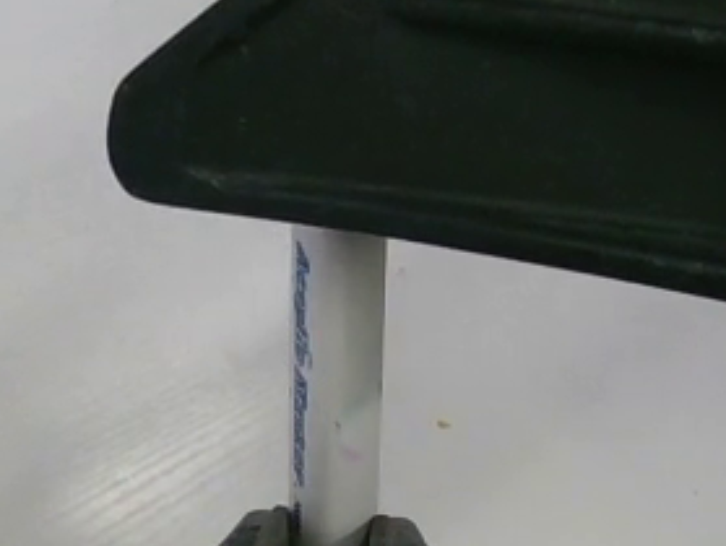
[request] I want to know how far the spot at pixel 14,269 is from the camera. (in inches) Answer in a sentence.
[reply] The depth of the spot at pixel 14,269 is 13.6 inches.
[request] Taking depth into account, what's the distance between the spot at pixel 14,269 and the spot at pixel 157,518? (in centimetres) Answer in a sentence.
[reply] The spot at pixel 14,269 and the spot at pixel 157,518 are 9.6 centimetres apart.
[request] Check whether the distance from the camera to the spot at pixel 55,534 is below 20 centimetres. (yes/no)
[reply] no
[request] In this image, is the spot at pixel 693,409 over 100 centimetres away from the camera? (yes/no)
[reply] no
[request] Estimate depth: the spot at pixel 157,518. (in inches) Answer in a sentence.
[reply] From the viewpoint of this photo, the spot at pixel 157,518 is 12.9 inches away.
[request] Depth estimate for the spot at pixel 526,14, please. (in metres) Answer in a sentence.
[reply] Measured from the camera, the spot at pixel 526,14 is 0.110 metres away.
